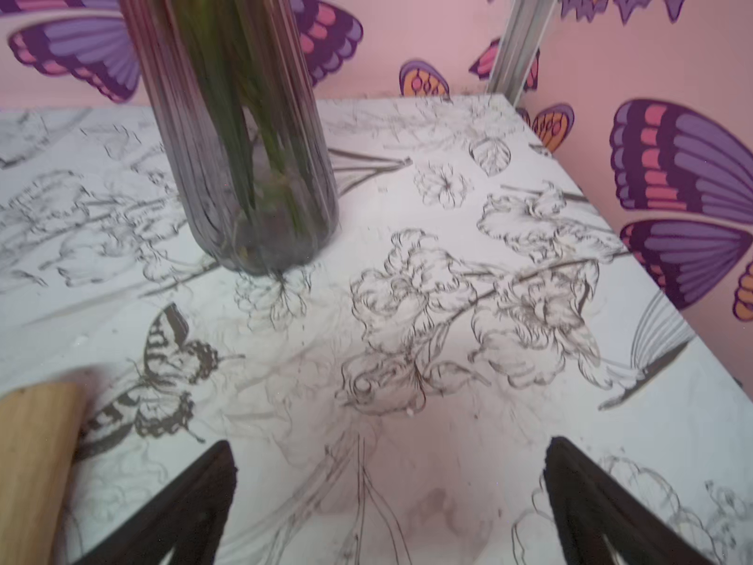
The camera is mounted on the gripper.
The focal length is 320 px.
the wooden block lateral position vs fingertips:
16.8 centimetres to the left.
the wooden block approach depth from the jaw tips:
3.9 centimetres.
